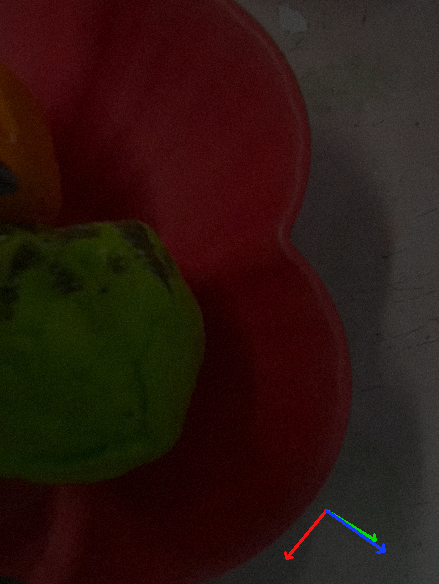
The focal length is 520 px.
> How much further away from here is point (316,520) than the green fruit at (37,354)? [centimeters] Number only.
5.5
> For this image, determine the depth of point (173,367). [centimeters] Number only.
12.3
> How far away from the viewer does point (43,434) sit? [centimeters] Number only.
11.2
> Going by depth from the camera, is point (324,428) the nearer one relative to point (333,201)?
Yes
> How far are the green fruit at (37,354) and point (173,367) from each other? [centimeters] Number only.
2.8
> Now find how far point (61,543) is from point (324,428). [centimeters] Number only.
8.5
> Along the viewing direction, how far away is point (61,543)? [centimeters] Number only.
15.3
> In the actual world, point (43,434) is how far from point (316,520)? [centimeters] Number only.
9.6
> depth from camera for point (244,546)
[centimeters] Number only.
11.7
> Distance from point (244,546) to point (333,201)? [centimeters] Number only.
12.5
